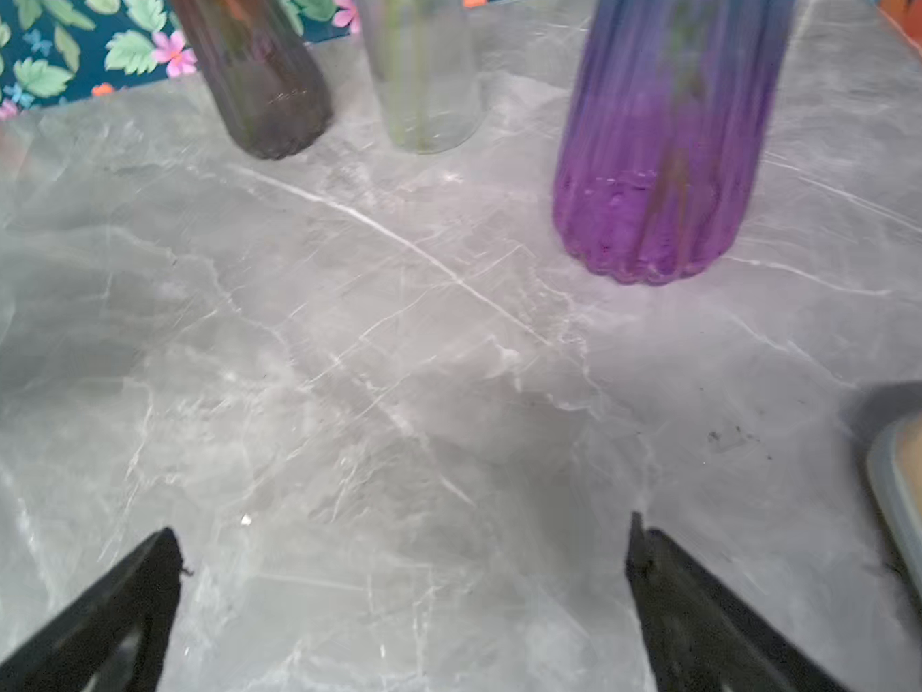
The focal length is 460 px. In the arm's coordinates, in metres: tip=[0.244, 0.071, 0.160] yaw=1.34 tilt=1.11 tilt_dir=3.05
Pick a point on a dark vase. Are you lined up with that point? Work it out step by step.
Dark vase: at (257, 65)
Spot straight below the gripper: (486, 602)
Offset right in the image ≈ -0.132 m
Offset up in the image ≈ 0.338 m
Image right, in the arm's axes = (cos(yaw), sin(yaw)) = (cos(1.34), sin(1.34)) = (0.229, 0.973)
Image up, in the arm's axes = (-sin(yaw), cos(yaw)) = (-0.973, 0.229)
Move = offset right × image right + offset up × image up = -0.132 × (0.229, 0.973) + 0.338 × (-0.973, 0.229) = (-0.359, -0.051) m
Target = tip + move = (0.244, 0.071) + (-0.359, -0.051) = (-0.115, 0.020) m
Distance to move = √((-0.359)² + (-0.051)²) = 0.363 m
Lined up (within 0.02 m)? 0.363 ≥ 0.02, so no
